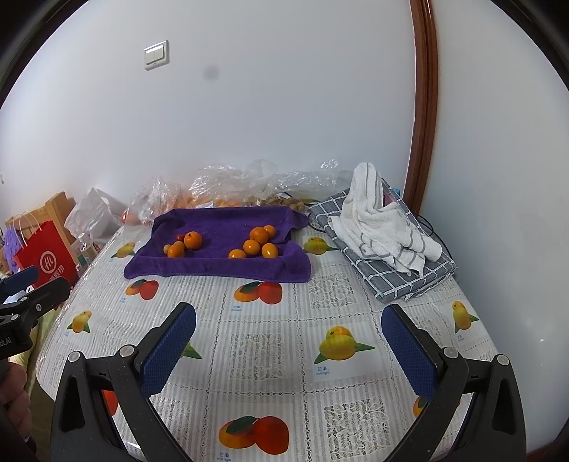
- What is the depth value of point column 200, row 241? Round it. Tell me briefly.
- I'd estimate 18 inches.
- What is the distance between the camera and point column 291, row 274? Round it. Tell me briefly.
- Maybe 15 inches.
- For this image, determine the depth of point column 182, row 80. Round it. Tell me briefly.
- 18 inches, roughly.
